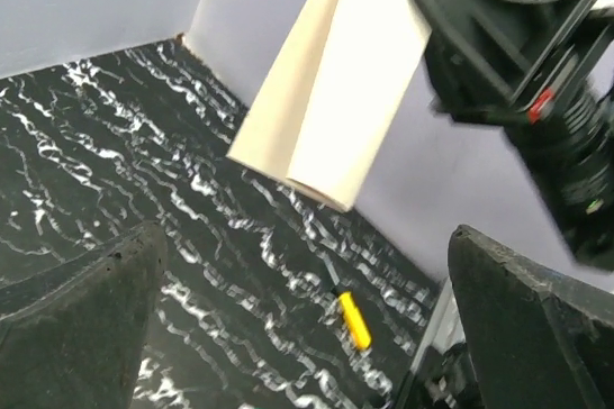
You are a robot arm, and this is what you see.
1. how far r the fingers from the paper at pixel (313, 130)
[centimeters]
6.8 cm
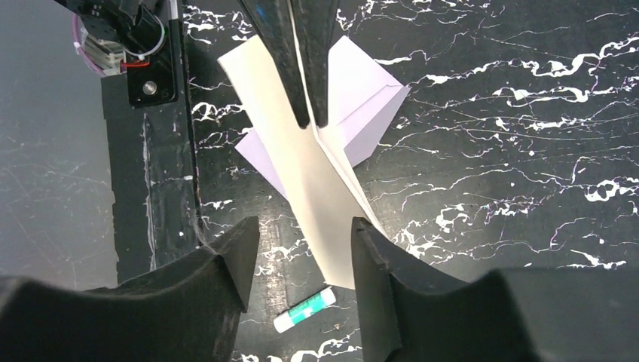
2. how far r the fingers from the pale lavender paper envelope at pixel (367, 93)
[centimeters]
33.5 cm
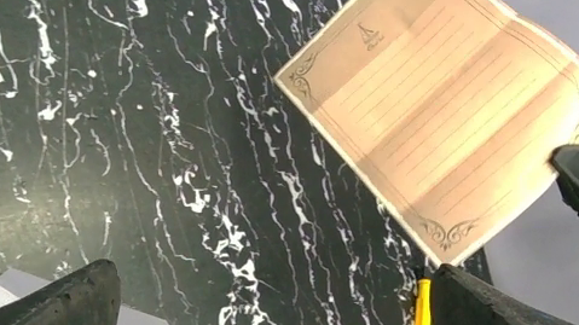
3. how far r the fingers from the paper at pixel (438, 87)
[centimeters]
32.0 cm
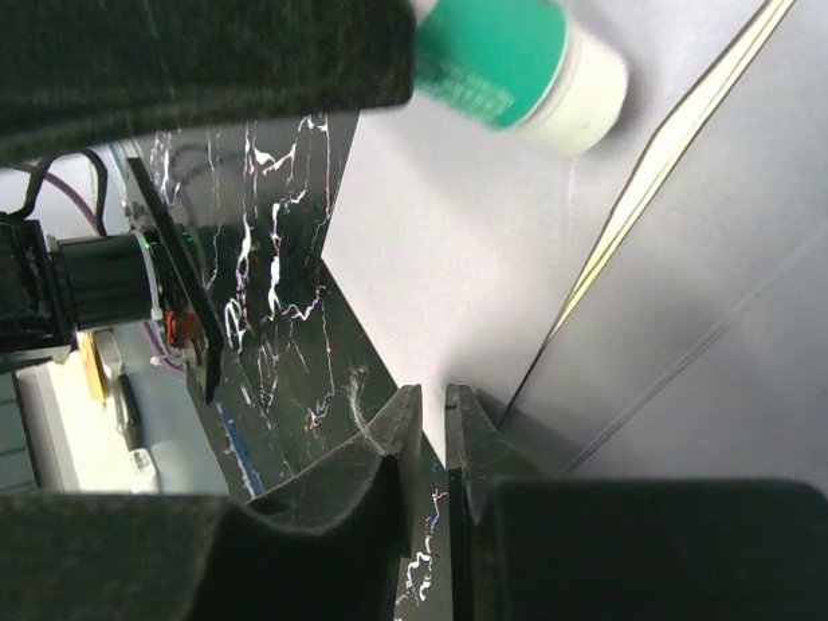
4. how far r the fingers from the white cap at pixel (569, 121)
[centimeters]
8.4 cm
